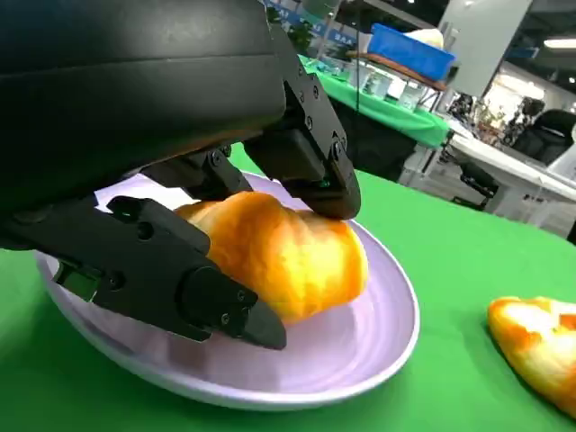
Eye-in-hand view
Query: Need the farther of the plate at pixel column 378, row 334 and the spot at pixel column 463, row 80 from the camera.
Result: The spot at pixel column 463, row 80.
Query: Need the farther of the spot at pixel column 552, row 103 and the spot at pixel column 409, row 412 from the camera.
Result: The spot at pixel column 552, row 103.
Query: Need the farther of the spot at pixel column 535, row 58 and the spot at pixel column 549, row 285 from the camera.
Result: The spot at pixel column 535, row 58.
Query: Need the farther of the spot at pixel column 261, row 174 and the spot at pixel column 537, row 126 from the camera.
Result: The spot at pixel column 537, row 126.
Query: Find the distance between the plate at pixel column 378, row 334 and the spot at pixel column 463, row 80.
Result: About 134.0cm.
